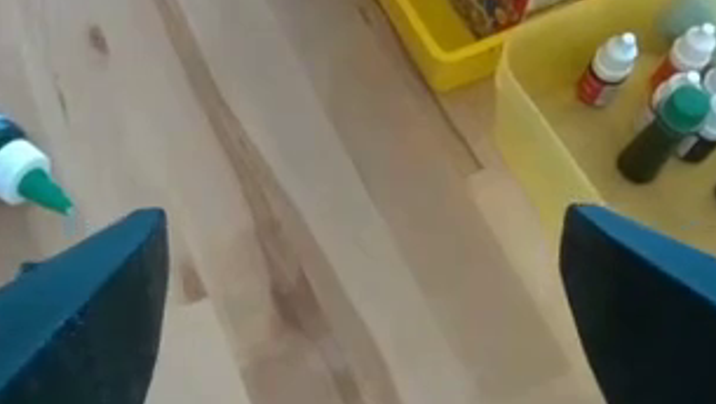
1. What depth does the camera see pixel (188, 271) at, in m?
I'd say 0.349 m.
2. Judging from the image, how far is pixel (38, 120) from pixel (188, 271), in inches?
About 4.4 in, straight-line.
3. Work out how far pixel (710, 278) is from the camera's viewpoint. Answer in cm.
About 8.6 cm from the camera.
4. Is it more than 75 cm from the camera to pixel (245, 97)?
No
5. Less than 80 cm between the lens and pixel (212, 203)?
Yes
